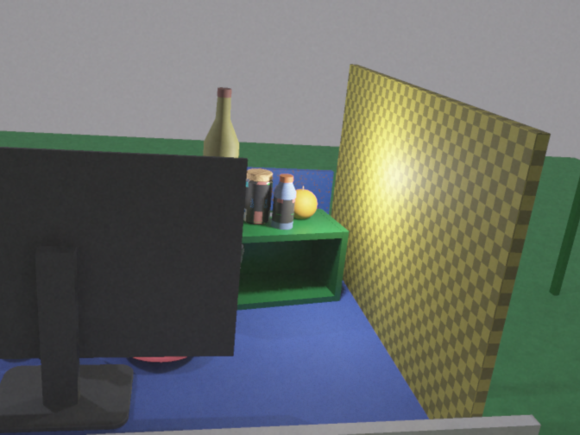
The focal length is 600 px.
nearer the camera, the bottle located at x=283, y=203 or the monitor located at x=61, y=269: The monitor
the surface at x=416, y=204 distance to camera: 111.2 cm
the jar located at x=258, y=196 z distance from camera: 132.6 cm
the surface at x=473, y=170 depth from viewpoint: 91.4 cm
the surface at x=58, y=175 depth from viewpoint: 86.2 cm
